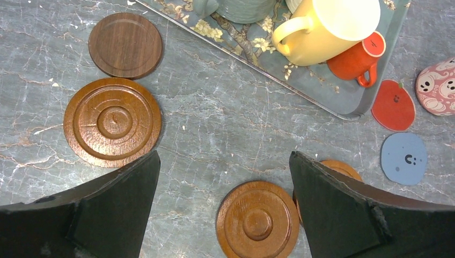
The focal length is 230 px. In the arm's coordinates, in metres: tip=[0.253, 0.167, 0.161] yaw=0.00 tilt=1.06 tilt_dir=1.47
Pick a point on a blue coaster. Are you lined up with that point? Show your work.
Blue coaster: at (403, 151)
Where the gripper would land if lowered straight down: (202, 162)
Error right in the image ≈ 0.313 m
Error up in the image ≈ 0.019 m
Image right, in the arm's axes = (cos(yaw), sin(yaw)) = (cos(0.00), sin(0.00)) = (1.000, 0.000)
Image up, in the arm's axes = (-sin(yaw), cos(yaw)) = (0.000, 1.000)
Move = error right × image right + error up × image up = 0.313 × (1.000, 0.000) + 0.019 × (0.000, 1.000) = (0.313, 0.019) m
Target = tip + move = (0.253, 0.167) + (0.313, 0.019) = (0.566, 0.186) m
Length of the move = √(0.313² + 0.019²) = 0.314 m
Lined up (within 0.02 m)? 0.314 ≥ 0.02, so no
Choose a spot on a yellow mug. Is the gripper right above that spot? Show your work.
Yellow mug: at (329, 24)
Where the gripper would land if lowered straight down: (202, 162)
Error right in the image ≈ 0.117 m
Error up in the image ≈ 0.138 m
Image right, in the arm's axes = (cos(yaw), sin(yaw)) = (cos(0.00), sin(0.00)) = (1.000, 0.000)
Image up, in the arm's axes = (-sin(yaw), cos(yaw)) = (0.000, 1.000)
Move = error right × image right + error up × image up = 0.117 × (1.000, 0.000) + 0.138 × (0.000, 1.000) = (0.117, 0.138) m
Target = tip + move = (0.253, 0.167) + (0.117, 0.138) = (0.370, 0.305) m
Length of the move = √(0.117² + 0.138²) = 0.181 m
Lined up (within 0.02 m)? 0.181 ≥ 0.02, so no
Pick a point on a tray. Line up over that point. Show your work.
Tray: at (345, 99)
Where the gripper would land if lowered straight down: (202, 162)
Error right in the image ≈ 0.213 m
Error up in the image ≈ 0.096 m
Image right, in the arm's axes = (cos(yaw), sin(yaw)) = (cos(0.00), sin(0.00)) = (1.000, 0.000)
Image up, in the arm's axes = (-sin(yaw), cos(yaw)) = (0.000, 1.000)
Move = error right × image right + error up × image up = 0.213 × (1.000, 0.000) + 0.096 × (0.000, 1.000) = (0.213, 0.096) m
Target = tip + move = (0.253, 0.167) + (0.213, 0.096) = (0.466, 0.263) m
Length of the move = √(0.213² + 0.096²) = 0.234 m
Lined up before the move (within 0.02 m)? 0.234 ≥ 0.02, so no
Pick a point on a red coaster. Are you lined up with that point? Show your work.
Red coaster: at (394, 107)
Where the gripper would land if lowered straight down: (202, 162)
Error right in the image ≈ 0.303 m
Error up in the image ≈ 0.089 m
Image right, in the arm's axes = (cos(yaw), sin(yaw)) = (cos(0.00), sin(0.00)) = (1.000, 0.000)
Image up, in the arm's axes = (-sin(yaw), cos(yaw)) = (0.000, 1.000)
Move = error right × image right + error up × image up = 0.303 × (1.000, 0.000) + 0.089 × (0.000, 1.000) = (0.303, 0.089) m
Target = tip + move = (0.253, 0.167) + (0.303, 0.089) = (0.556, 0.256) m
Length of the move = √(0.303² + 0.089²) = 0.316 m
Lined up (within 0.02 m)? 0.316 ≥ 0.02, so no
